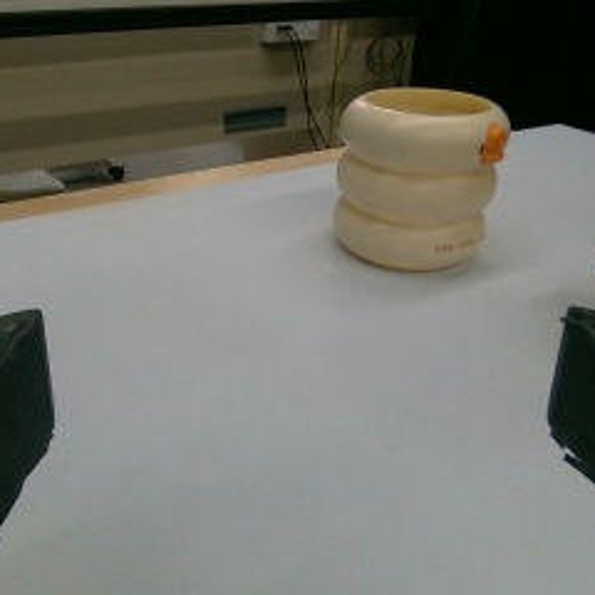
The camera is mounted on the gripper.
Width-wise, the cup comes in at 4in.
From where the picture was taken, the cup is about 12in away.
